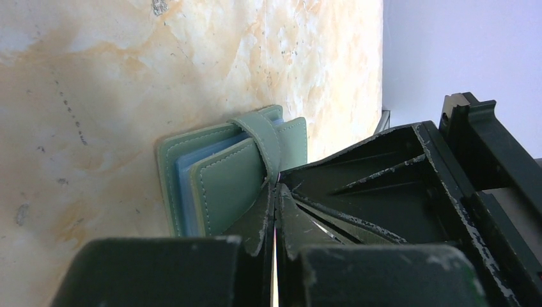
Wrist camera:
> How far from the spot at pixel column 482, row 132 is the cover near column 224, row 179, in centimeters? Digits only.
11.0
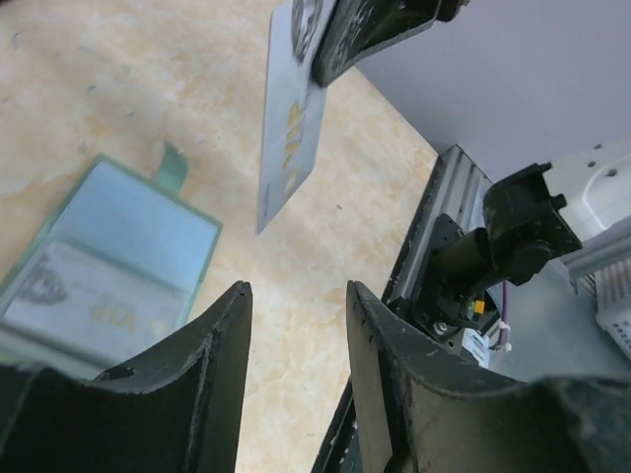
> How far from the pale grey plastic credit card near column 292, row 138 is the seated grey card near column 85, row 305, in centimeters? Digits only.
15.9
